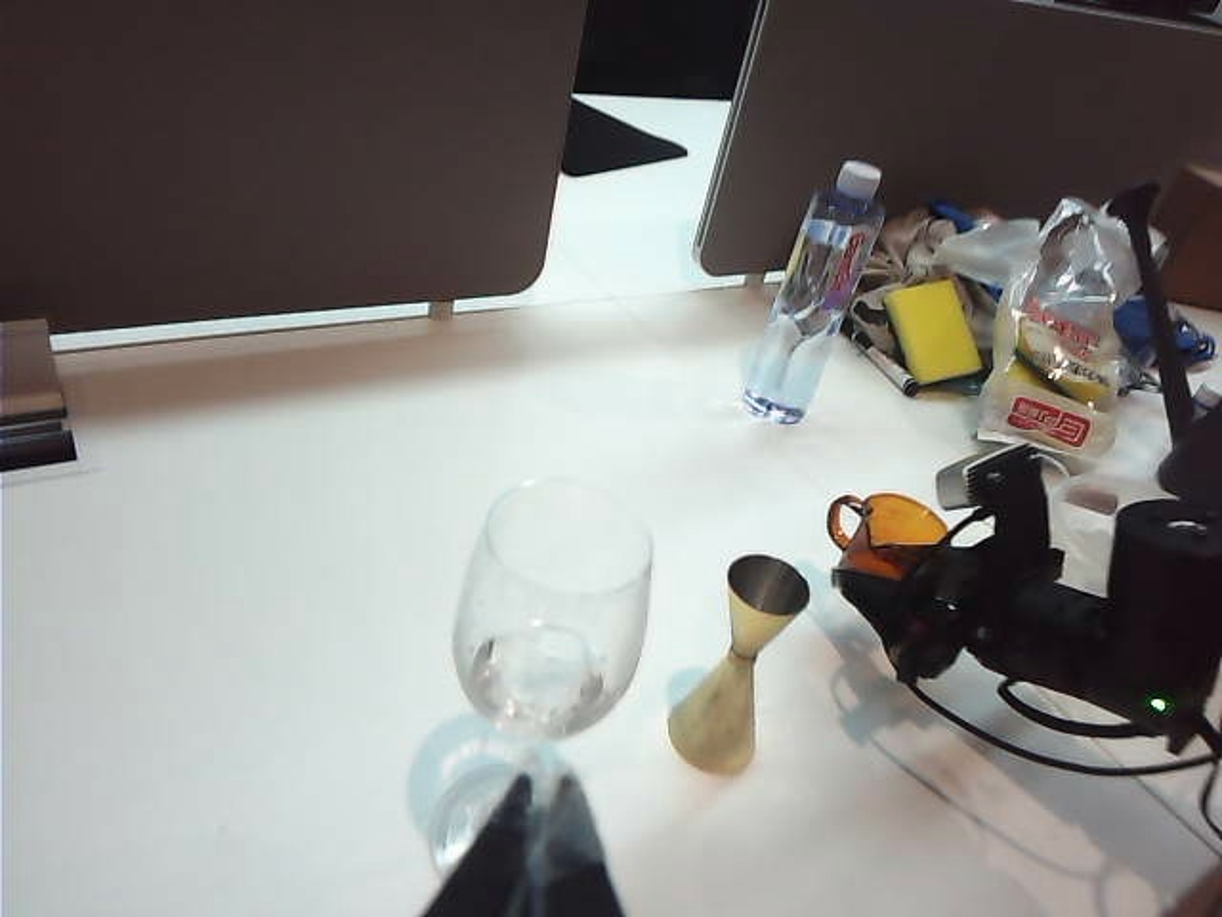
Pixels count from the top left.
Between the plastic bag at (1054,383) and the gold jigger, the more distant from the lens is the plastic bag.
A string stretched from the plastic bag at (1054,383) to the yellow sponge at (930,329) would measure 13.2 centimeters.
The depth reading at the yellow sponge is 90.6 centimeters.
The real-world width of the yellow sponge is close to 7.2 centimeters.
